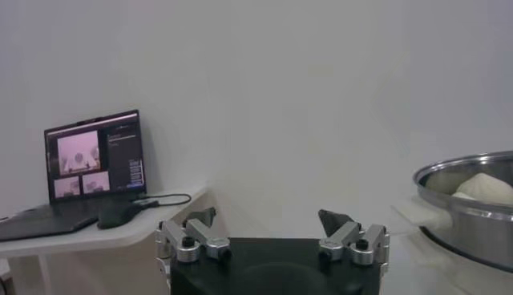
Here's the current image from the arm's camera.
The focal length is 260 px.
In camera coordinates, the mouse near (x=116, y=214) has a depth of 53 cm.
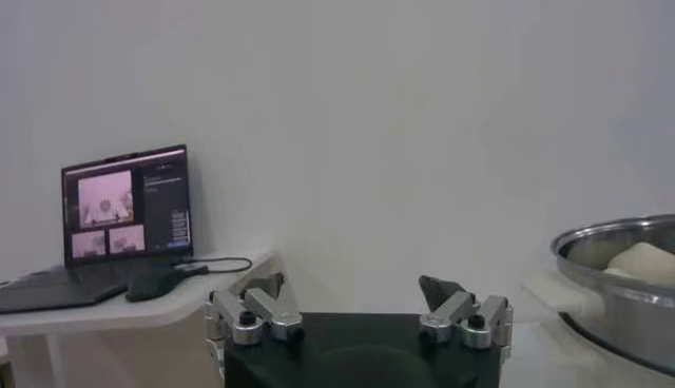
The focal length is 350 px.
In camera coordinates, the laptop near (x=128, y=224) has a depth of 82 cm.
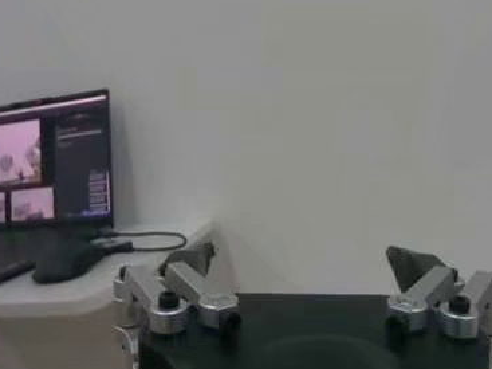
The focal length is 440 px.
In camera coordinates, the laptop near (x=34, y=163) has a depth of 85 cm.
